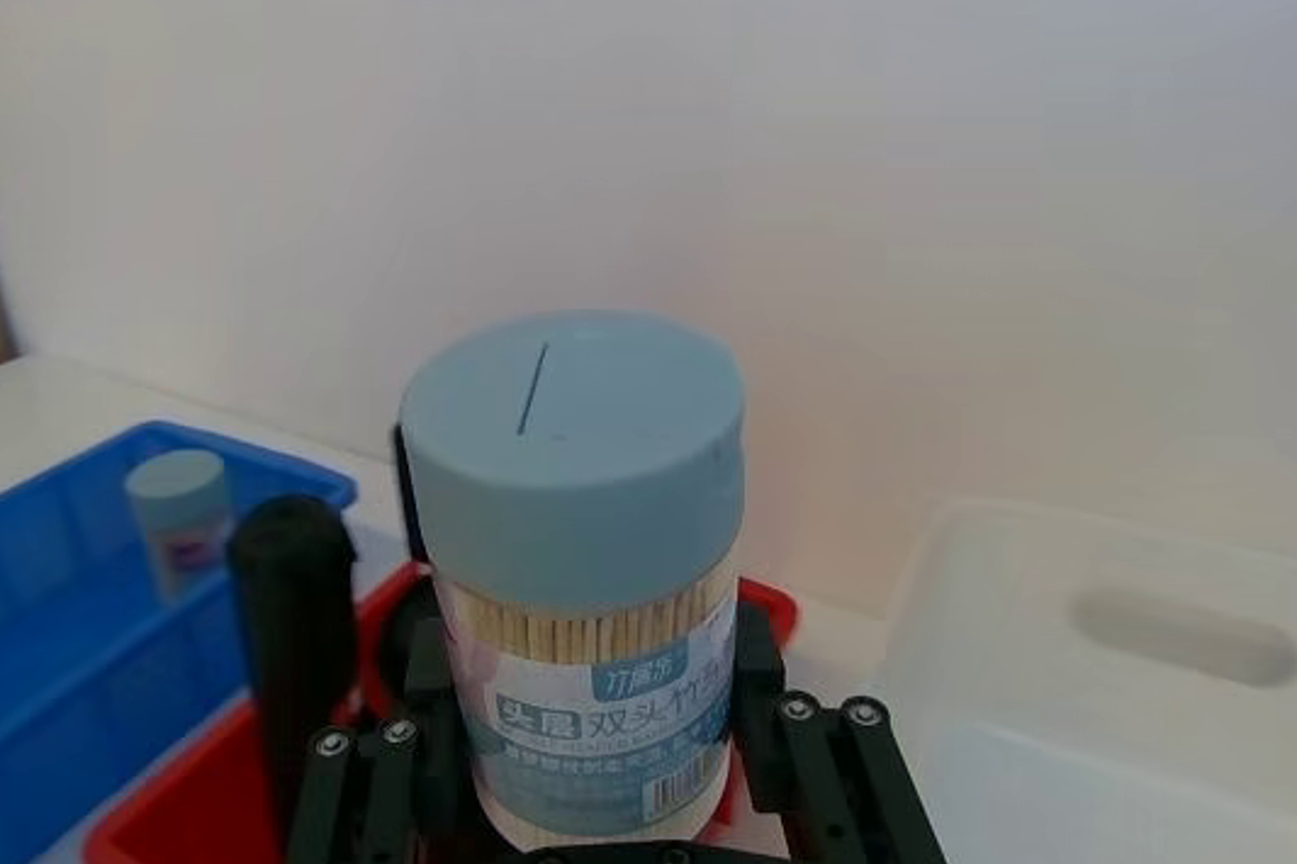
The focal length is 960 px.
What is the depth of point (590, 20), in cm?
47.9
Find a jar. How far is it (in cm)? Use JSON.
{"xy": [577, 565], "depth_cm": 11.6}
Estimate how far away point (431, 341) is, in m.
0.615
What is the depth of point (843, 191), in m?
0.443
